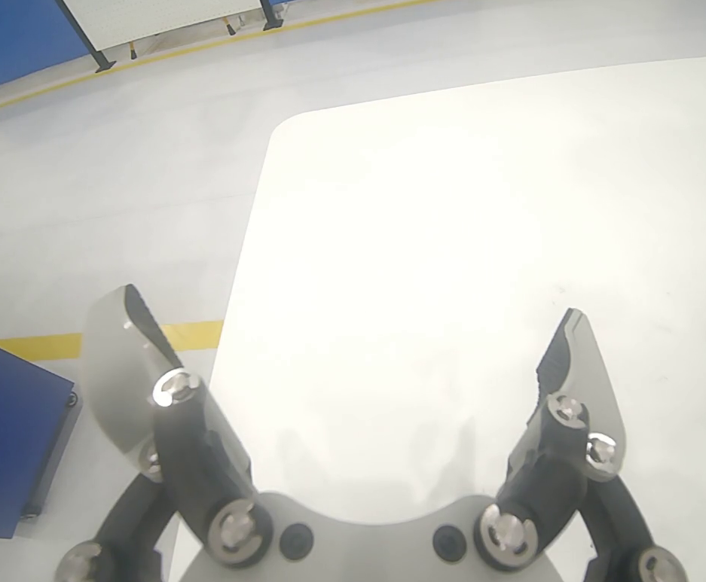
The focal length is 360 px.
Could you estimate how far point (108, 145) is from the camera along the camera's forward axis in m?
2.278

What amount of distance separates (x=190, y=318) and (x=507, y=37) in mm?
2273

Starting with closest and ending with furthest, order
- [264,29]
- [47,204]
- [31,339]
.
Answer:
[31,339]
[47,204]
[264,29]

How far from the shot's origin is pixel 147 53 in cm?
300.8

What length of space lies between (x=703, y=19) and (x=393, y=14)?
1891 mm

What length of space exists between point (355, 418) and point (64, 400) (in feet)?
3.942

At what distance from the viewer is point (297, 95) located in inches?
83.28

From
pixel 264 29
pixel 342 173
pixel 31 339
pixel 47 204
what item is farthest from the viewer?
pixel 264 29

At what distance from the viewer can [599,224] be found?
32.8 cm

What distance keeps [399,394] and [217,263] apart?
4.262 ft

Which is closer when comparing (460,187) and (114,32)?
(460,187)

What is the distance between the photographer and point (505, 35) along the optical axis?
2018 mm

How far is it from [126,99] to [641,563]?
3.394m

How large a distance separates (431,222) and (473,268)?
0.077 m

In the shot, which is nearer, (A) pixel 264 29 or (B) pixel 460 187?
(B) pixel 460 187

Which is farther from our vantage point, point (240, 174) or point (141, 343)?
point (240, 174)

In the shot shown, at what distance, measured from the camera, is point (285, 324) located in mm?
345

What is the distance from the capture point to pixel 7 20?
2.719 metres

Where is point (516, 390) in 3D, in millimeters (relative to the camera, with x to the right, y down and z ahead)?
(121, 74, 258)

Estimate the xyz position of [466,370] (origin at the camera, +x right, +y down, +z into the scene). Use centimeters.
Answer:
(8.9, 6.2, 27.7)

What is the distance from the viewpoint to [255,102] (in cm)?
217.0

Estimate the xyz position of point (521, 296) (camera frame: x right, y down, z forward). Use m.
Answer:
(0.146, 0.004, 0.303)

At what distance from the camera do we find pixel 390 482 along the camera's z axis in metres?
0.244
